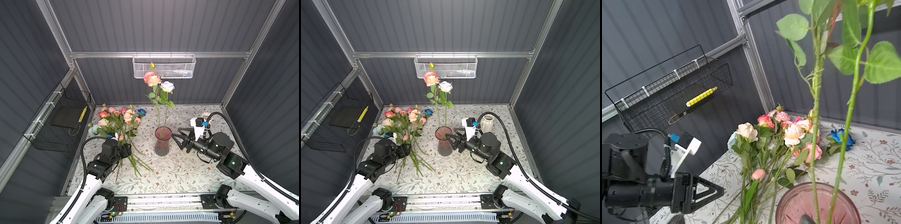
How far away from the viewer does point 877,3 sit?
0.19m

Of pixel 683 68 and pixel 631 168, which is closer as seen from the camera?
pixel 631 168

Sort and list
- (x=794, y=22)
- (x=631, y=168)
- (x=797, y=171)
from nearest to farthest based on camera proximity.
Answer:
1. (x=794, y=22)
2. (x=631, y=168)
3. (x=797, y=171)

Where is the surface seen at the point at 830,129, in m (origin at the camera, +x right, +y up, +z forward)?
(0.289, -0.063, 0.669)

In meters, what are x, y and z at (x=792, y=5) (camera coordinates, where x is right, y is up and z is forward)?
(0.135, 0.335, 0.628)

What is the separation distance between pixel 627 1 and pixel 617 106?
0.32 meters

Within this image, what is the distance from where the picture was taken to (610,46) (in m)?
0.55

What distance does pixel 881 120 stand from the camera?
60.7 centimetres

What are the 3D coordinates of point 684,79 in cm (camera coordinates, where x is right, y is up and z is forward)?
(-26.3, 11.5, 68.3)

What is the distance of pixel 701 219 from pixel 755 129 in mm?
359

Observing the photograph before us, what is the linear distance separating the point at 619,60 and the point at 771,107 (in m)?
0.69

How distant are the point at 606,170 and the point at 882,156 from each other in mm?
639

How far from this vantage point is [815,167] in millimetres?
549

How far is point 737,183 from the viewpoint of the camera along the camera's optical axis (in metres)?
0.61

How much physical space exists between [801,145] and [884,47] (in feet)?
1.33

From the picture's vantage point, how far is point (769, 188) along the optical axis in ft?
1.77

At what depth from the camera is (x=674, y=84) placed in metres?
0.66

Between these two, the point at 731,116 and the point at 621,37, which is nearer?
the point at 621,37

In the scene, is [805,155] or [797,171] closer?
[805,155]

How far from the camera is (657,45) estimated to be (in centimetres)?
63.2

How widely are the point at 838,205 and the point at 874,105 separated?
1.592ft

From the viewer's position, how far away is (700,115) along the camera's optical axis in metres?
0.76

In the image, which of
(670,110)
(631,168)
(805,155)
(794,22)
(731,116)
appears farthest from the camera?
(731,116)
